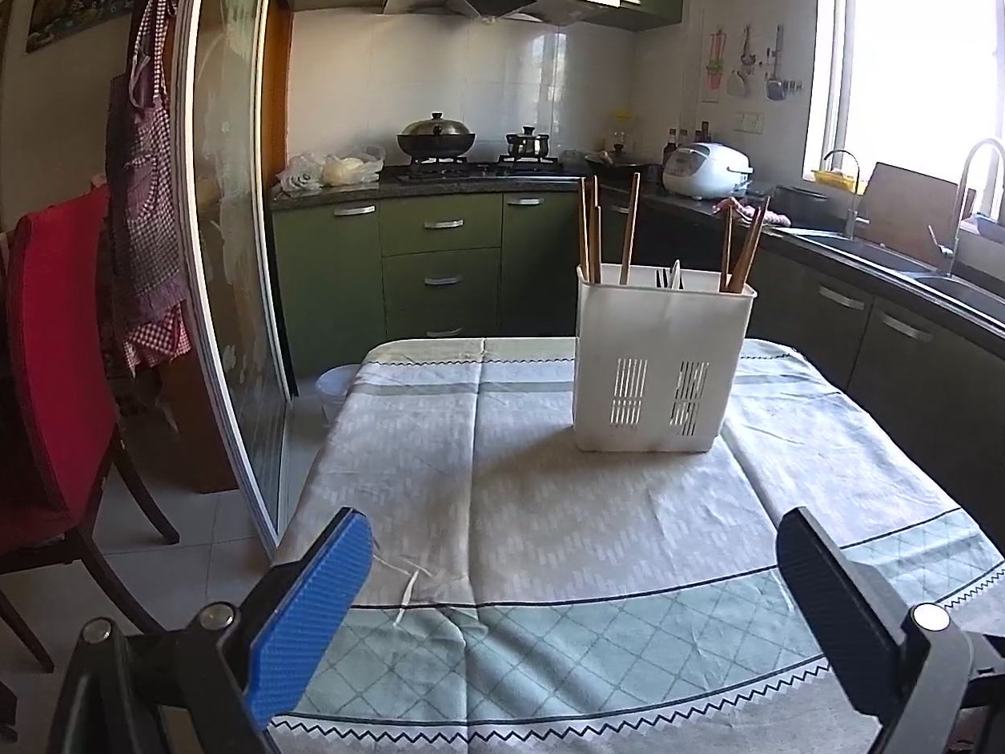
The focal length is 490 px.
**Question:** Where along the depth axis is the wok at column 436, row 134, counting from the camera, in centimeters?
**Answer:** 166.5 centimeters.

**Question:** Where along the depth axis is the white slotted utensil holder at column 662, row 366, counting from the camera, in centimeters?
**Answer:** 40.6 centimeters.

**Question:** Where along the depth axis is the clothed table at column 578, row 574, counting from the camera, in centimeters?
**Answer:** 32.0 centimeters.

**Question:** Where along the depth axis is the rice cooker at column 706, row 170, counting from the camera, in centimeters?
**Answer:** 160.4 centimeters.

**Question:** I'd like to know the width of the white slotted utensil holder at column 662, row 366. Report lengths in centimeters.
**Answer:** 14.0 centimeters.

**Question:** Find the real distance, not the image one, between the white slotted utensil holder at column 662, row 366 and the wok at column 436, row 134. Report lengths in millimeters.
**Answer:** 1669 millimeters.

